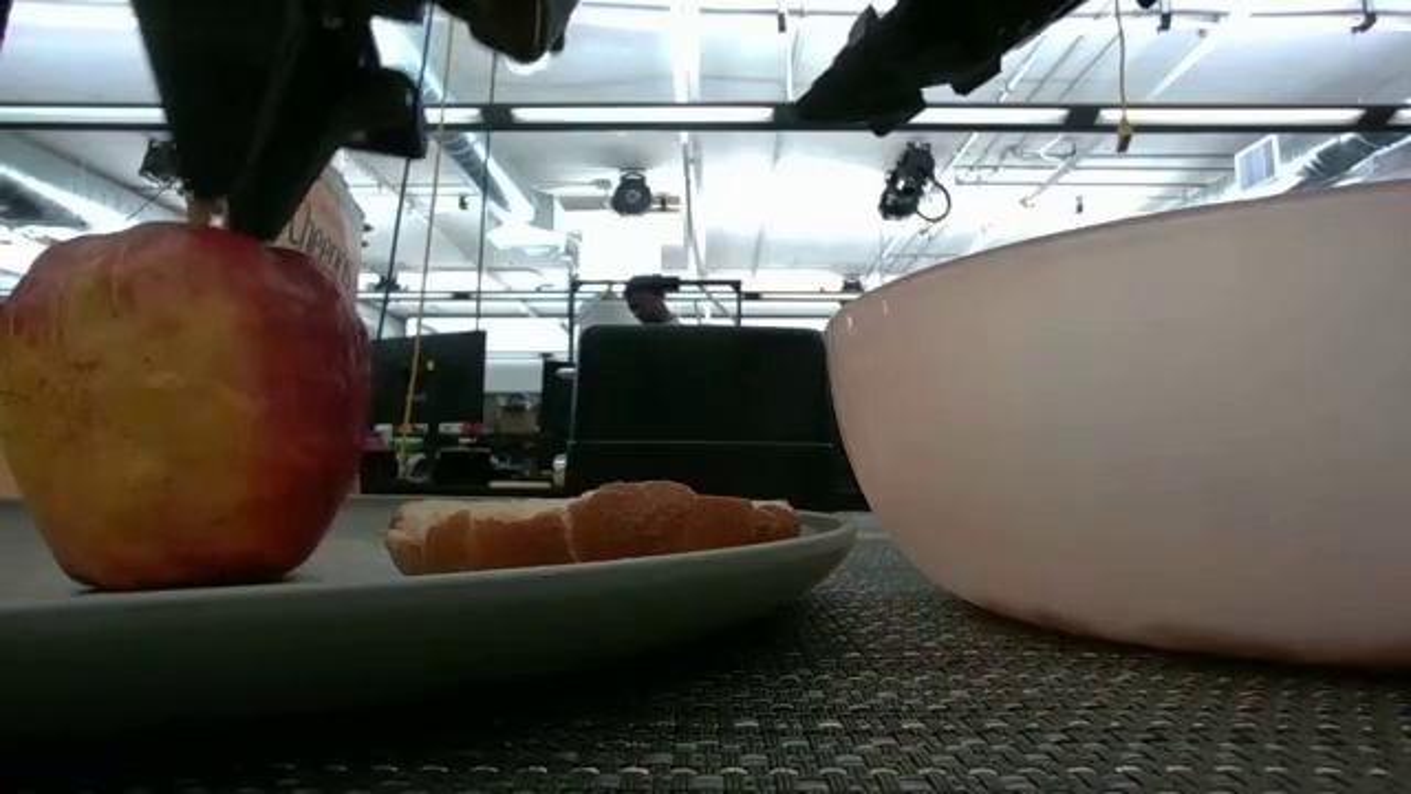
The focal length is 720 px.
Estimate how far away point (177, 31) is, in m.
0.179
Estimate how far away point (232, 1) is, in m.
0.184
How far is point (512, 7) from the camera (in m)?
0.239
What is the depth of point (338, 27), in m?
0.242
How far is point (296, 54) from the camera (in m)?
0.236
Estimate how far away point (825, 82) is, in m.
0.322
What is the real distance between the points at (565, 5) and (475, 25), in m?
0.033
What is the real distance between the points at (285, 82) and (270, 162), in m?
0.031
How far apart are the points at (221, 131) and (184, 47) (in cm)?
2.1
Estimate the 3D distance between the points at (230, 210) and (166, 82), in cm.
4.2
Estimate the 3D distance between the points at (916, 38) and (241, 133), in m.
0.270
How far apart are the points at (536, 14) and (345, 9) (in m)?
0.064
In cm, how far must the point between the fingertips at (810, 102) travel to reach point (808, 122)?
1.4
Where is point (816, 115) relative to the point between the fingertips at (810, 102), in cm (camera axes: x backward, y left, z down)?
-1.4, -0.5, 0.1
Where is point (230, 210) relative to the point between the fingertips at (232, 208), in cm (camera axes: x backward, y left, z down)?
-1.3, 0.9, -0.3
